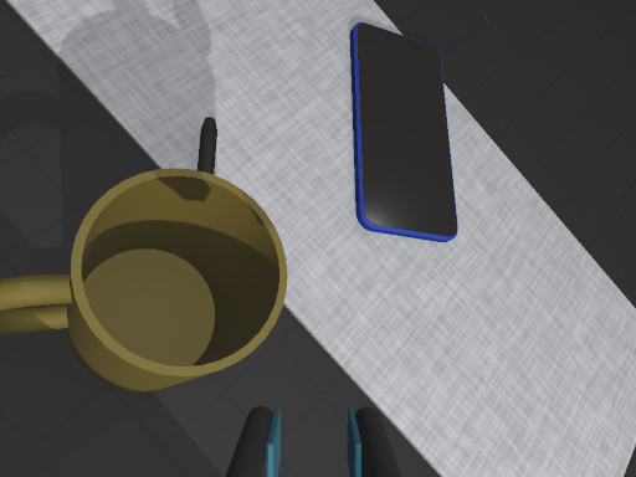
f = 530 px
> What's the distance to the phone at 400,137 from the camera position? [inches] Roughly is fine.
14 inches.
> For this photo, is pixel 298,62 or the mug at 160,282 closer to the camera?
The mug at 160,282.
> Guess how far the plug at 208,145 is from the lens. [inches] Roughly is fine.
11 inches.
